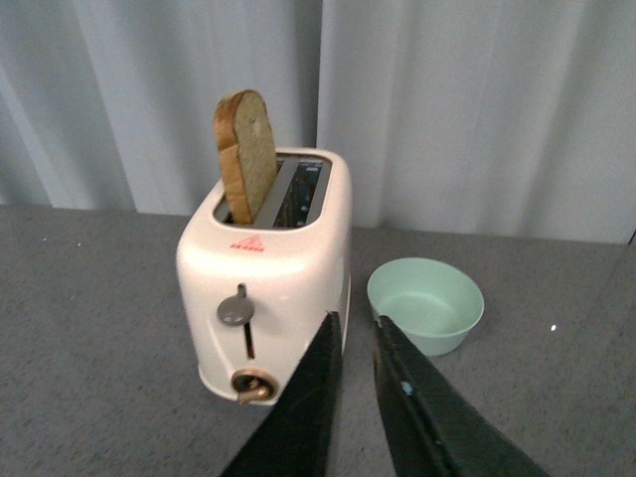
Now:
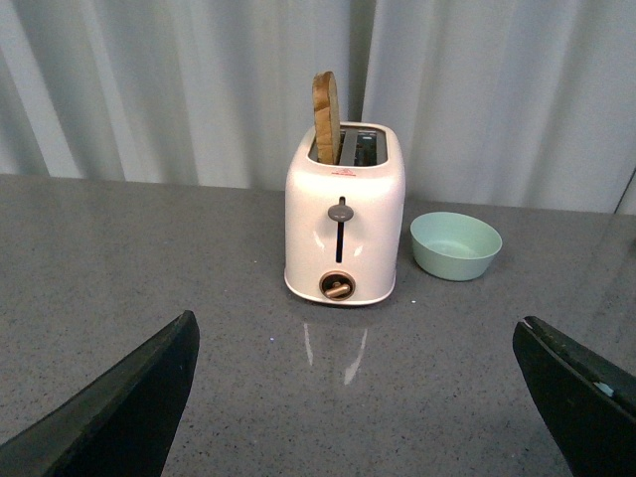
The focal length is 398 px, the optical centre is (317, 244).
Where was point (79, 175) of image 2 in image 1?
[1, 200]
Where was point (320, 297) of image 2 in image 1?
[235, 396]
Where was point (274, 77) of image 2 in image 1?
[209, 85]
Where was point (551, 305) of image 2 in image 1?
[545, 394]
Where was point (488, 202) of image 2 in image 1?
[476, 231]
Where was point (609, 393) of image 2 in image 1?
on the gripper
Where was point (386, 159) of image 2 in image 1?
[318, 213]
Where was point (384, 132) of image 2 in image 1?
[330, 163]
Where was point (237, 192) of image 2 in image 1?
[175, 221]
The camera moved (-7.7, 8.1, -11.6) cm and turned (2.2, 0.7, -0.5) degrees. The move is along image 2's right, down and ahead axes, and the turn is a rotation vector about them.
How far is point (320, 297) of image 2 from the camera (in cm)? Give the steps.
Same point in image 1: (235, 396)
Lens distortion: small
Without the rotation = (235, 396) rotated by (-2.2, -0.7, 0.5) degrees = (227, 413)
Parallax in y = 413 - 297 = 116 px
Pixels from centre = 413 - 244 = 169 px
Depth = (focal length * move down - pixels from centre * move ahead) / parallax = (398 * 8.1 - 169 * (-11.6)) / 116 = (3223.8 - (-1960.4)) / 116 = 5184.2 / 116 = 44.7 cm
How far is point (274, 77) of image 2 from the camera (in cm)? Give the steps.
Same point in image 1: (209, 85)
Lens distortion: small
Without the rotation = (209, 85) rotated by (-2.2, -0.7, 0.5) degrees = (207, 101)
Parallax in x = 207 - 274 = -67 px
Pixels from centre = 207 - 317 = -110 px
Depth = (focal length * move right - pixels from centre * move ahead) / parallax = (398 * (-7.7) - (-110) * (-11.6)) / (-67) = (-3064.6 - 1276) / (-67) = -4340.6 / (-67) = 64.8 cm
